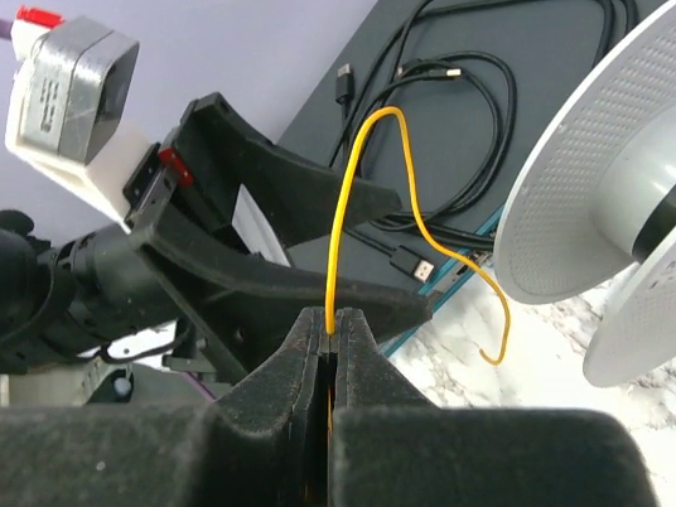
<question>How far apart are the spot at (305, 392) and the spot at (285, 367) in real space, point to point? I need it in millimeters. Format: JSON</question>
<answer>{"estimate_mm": 13}</answer>
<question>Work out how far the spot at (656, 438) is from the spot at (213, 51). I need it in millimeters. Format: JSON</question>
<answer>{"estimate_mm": 577}</answer>
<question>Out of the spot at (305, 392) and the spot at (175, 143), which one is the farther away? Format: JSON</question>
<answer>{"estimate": "spot at (175, 143)"}</answer>
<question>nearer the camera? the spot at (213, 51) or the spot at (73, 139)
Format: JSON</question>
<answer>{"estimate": "spot at (73, 139)"}</answer>
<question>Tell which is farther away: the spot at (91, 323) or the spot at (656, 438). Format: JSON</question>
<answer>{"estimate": "spot at (656, 438)"}</answer>
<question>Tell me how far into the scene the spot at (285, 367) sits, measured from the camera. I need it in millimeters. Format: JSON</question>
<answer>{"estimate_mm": 95}</answer>
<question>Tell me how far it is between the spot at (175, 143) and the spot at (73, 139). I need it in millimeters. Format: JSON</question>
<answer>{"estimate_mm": 57}</answer>
